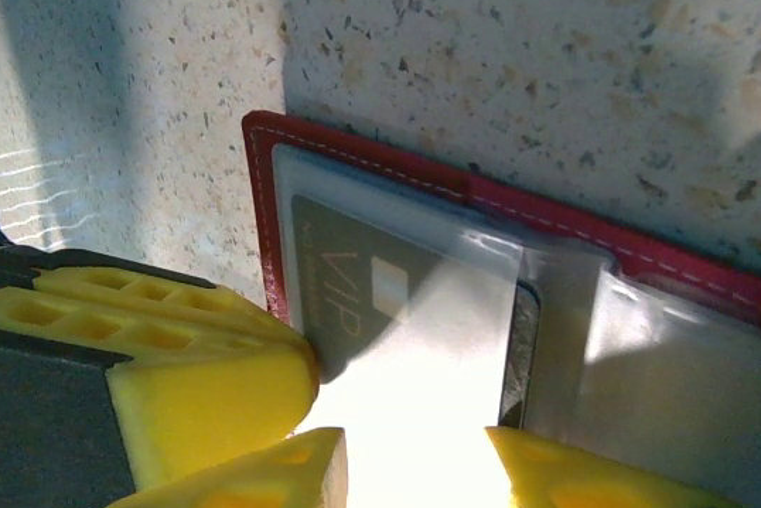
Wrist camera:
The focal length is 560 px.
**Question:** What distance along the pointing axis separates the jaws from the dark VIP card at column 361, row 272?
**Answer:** 2.2cm

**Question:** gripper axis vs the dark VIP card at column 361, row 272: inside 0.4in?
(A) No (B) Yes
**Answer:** A

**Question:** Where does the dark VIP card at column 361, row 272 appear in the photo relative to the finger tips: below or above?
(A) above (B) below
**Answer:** A

